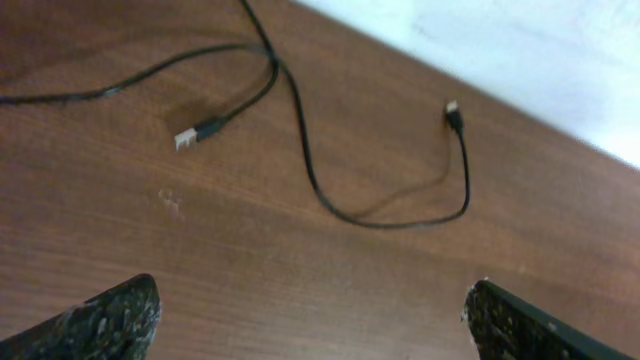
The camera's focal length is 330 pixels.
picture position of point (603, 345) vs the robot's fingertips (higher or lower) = Lower.
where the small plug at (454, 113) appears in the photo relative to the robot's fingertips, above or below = Above.
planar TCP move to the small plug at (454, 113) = 114 mm to the right; 3 mm up.
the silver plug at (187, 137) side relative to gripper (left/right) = Left.
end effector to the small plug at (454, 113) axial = 201 mm.
